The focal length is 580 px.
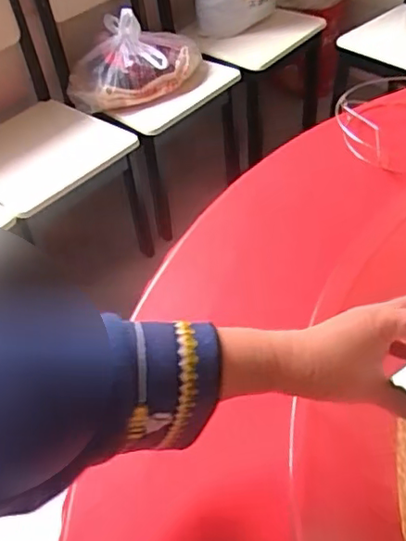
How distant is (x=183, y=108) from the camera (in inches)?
61.99

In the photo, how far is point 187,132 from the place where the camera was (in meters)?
1.60

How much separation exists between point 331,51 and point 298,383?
1891 mm

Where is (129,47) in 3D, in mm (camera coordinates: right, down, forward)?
(-196, -593, 1511)

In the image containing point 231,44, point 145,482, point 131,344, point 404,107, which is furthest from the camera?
point 231,44

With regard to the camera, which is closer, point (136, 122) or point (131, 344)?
point (131, 344)

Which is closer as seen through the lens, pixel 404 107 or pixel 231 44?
pixel 404 107

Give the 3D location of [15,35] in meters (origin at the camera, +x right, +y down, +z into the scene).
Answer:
(-0.467, -0.585, 1.400)

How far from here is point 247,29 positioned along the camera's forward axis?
187.2cm

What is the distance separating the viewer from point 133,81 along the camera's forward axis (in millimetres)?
1505

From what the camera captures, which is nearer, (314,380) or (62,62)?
(314,380)

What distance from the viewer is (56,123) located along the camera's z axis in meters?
1.58

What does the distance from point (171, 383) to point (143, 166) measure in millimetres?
1203

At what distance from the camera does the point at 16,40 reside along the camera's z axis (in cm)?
141.4

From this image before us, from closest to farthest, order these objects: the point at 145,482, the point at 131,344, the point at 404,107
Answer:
1. the point at 131,344
2. the point at 145,482
3. the point at 404,107

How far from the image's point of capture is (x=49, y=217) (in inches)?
65.42

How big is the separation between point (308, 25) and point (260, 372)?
1.70 m

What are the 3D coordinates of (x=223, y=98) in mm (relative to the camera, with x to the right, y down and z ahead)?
(58, -484, 1615)

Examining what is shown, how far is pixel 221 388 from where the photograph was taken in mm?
420

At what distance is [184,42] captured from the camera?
5.113 feet

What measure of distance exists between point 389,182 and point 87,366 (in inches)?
21.53

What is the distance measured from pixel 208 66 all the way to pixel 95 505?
1410 mm

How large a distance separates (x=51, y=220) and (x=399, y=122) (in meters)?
1.08
